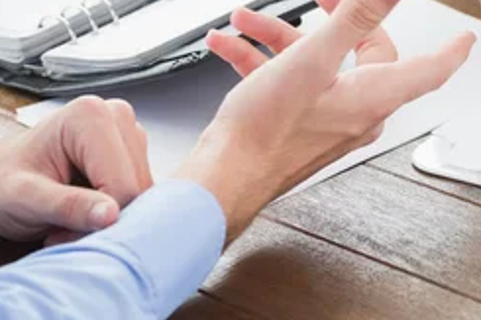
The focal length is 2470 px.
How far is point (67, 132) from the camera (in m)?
1.347
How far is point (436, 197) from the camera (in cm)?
139.4
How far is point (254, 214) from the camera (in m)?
1.334
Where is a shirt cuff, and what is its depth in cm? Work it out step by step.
Pixel: (171, 238)
Edges: (167, 317), (173, 179)
Span in pixels = √((173 − 167)² + (317 − 179)²) = 138 px
Physical span ≈ 7.1 cm
Depth = focal length × physical span ÷ span in pixels = 2470 × 7.1 ÷ 138 = 127.1 cm
